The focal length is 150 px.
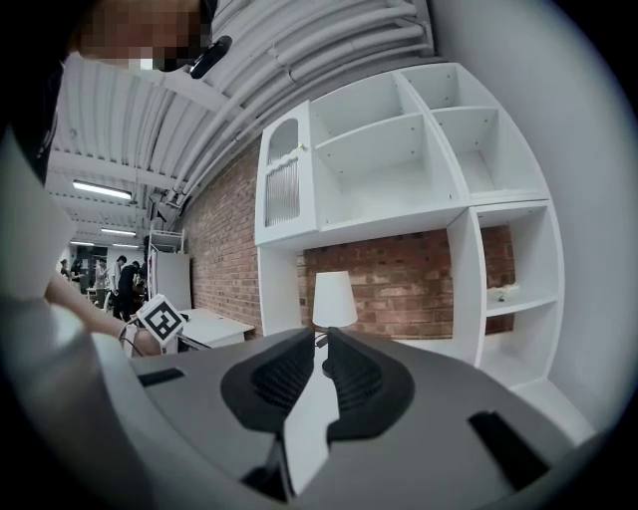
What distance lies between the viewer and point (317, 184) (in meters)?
0.48

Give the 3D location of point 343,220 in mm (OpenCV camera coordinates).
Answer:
(108, -147, 661)

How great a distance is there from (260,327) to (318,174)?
110.8cm

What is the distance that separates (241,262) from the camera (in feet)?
4.00

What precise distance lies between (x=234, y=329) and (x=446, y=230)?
1472 millimetres

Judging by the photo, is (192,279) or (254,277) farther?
(192,279)

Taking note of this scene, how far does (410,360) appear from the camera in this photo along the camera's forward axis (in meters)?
0.06

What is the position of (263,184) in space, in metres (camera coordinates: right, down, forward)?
(-0.243, -0.300, 0.602)

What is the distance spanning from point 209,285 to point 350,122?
2088 mm

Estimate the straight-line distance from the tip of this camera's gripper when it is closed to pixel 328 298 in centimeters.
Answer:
37.7

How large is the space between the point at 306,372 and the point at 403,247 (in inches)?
25.55

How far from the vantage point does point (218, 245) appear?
1494mm

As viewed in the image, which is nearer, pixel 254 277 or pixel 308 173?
pixel 308 173

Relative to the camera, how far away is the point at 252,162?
1295 millimetres

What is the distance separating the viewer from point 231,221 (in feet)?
4.50

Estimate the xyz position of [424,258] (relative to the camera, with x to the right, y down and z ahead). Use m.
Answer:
(0.443, 0.022, 0.562)

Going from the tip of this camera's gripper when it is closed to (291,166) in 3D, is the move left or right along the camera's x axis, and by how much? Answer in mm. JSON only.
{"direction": "left", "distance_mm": 101}

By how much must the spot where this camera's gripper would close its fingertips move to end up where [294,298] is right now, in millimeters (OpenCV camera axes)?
(-121, 180, 649)

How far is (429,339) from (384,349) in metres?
0.70

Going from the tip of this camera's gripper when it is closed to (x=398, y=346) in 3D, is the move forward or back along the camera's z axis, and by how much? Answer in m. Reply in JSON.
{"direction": "back", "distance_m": 0.033}

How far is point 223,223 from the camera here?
4.813 feet

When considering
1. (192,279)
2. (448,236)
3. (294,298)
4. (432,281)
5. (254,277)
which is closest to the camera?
(448,236)

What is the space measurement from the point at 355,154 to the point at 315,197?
28.0cm

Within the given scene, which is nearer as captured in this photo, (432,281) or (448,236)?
(448,236)

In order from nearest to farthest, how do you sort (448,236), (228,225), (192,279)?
(448,236)
(228,225)
(192,279)

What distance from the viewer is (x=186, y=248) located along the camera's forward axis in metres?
2.28

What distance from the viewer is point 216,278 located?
148.4 cm
